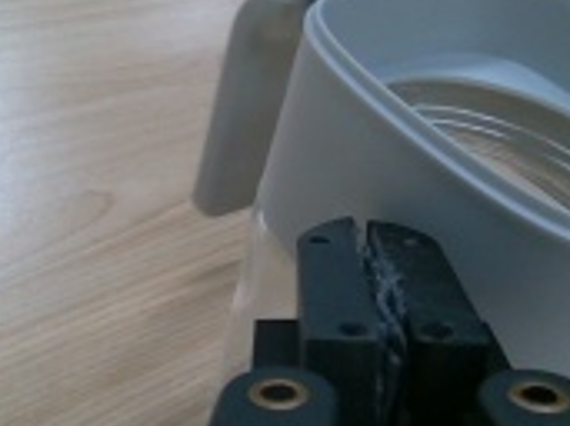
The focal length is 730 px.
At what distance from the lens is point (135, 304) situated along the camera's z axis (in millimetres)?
198

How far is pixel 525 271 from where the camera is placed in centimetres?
9.1

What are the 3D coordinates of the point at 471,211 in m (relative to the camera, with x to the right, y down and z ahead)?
(0.024, 0.000, 0.093)

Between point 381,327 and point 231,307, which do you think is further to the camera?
point 231,307

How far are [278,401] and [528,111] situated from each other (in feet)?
0.337

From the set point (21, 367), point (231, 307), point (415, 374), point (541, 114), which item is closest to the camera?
point (415, 374)

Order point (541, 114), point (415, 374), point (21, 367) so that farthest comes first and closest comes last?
point (21, 367), point (541, 114), point (415, 374)

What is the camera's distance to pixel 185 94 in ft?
0.942

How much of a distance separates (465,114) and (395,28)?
0.082ft

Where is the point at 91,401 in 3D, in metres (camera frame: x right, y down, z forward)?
(-0.047, 0.046, 0.172)

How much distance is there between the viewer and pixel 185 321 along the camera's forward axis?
0.198m

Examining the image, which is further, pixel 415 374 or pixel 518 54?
pixel 518 54

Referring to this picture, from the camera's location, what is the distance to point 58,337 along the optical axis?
0.184 metres

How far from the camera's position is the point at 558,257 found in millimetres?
88

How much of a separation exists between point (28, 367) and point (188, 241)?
0.065m

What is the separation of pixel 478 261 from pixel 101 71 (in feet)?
0.733

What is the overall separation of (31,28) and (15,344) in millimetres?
167

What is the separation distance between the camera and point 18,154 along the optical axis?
23.8cm

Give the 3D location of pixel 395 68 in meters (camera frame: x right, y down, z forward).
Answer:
(0.023, -0.030, 0.153)

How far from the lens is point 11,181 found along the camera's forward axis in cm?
22.7

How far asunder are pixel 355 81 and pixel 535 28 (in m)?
0.071

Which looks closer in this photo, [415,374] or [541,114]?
[415,374]

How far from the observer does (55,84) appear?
10.76 inches
